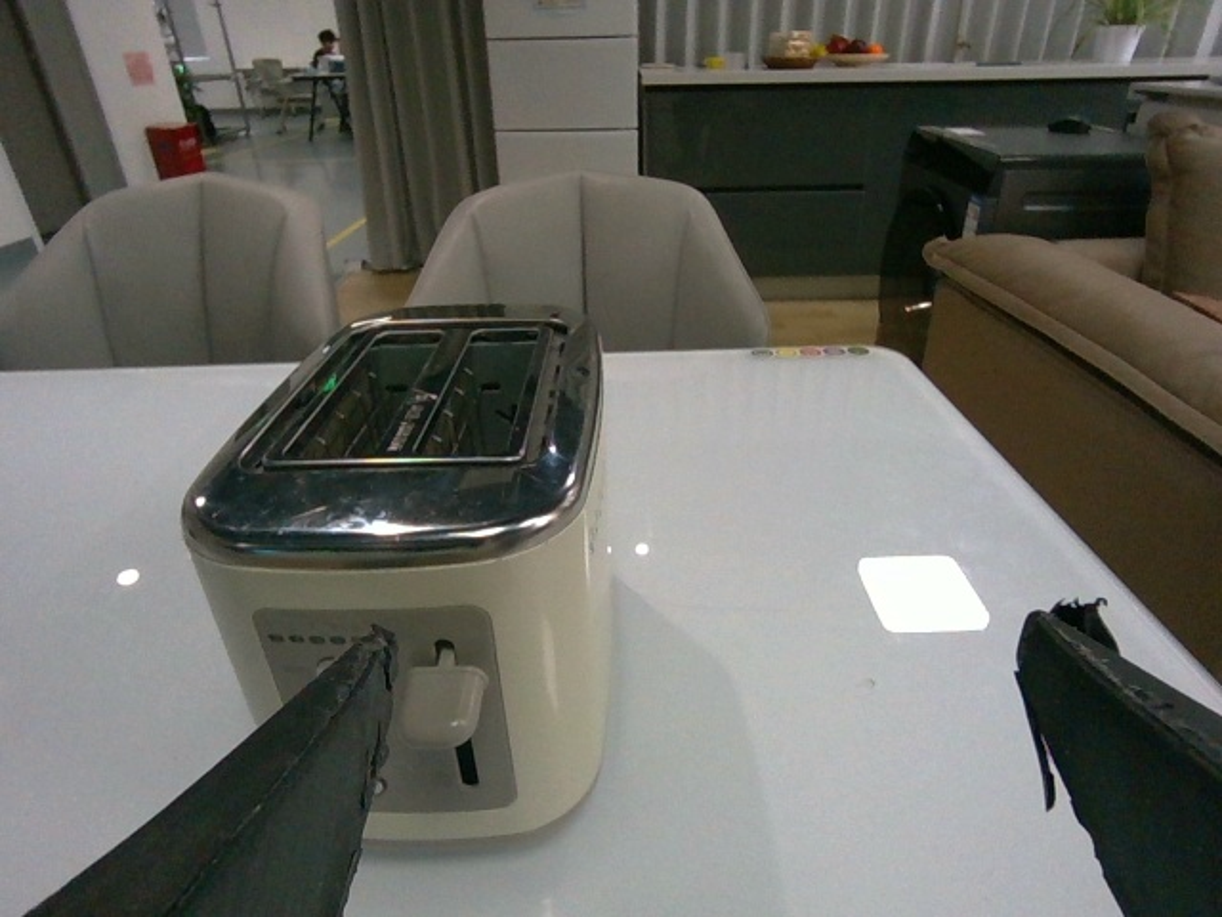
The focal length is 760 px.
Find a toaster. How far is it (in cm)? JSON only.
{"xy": [413, 574], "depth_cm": 24.9}
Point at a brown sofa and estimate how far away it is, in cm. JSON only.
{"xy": [1087, 363], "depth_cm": 119.1}
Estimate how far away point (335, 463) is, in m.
0.286
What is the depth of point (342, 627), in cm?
25.9
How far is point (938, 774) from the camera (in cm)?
38.8
